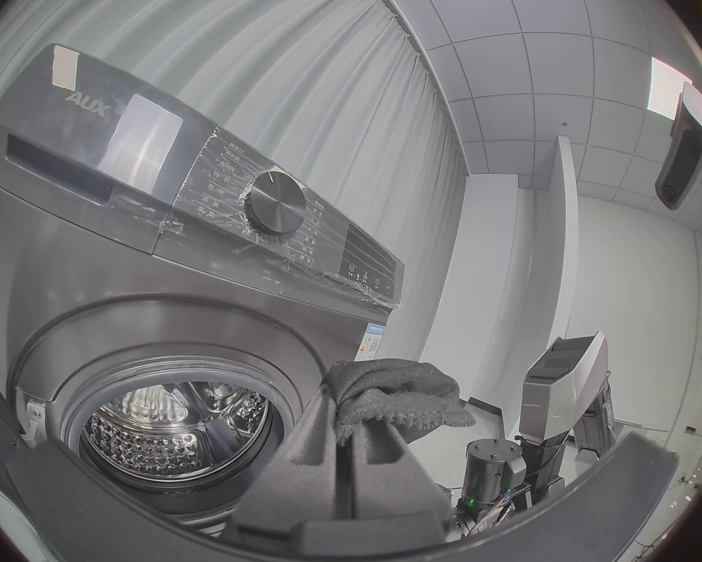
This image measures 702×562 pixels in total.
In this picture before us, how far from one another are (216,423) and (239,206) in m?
0.60

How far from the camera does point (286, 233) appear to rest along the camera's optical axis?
0.650 ft

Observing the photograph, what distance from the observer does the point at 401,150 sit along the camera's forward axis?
1.26 metres

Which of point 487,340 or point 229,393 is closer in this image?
point 229,393

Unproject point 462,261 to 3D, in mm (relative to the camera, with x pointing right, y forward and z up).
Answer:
(1362, 2394, 226)

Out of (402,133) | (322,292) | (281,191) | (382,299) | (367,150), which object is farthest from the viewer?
(402,133)

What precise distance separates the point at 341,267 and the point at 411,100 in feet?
5.75

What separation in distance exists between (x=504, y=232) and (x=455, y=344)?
147.4 centimetres

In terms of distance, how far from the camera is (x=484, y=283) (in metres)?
2.22

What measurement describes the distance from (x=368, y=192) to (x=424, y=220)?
2.596 ft

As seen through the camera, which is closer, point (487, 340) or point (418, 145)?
point (418, 145)

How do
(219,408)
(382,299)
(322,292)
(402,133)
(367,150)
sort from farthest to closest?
(402,133) → (367,150) → (219,408) → (382,299) → (322,292)

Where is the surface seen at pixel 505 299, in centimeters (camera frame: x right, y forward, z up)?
(178.8, 212.2, -22.8)

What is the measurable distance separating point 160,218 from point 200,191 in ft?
0.12

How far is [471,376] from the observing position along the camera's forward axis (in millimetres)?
2042

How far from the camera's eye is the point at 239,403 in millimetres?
513

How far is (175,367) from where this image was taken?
5.94 inches

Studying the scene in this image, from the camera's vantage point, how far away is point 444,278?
94.01 inches

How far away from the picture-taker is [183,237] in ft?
0.44

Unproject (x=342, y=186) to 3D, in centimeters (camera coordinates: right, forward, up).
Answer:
(-3.9, 94.7, 45.0)

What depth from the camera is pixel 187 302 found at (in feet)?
0.50

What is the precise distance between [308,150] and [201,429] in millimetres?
1023

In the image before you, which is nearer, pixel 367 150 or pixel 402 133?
pixel 367 150
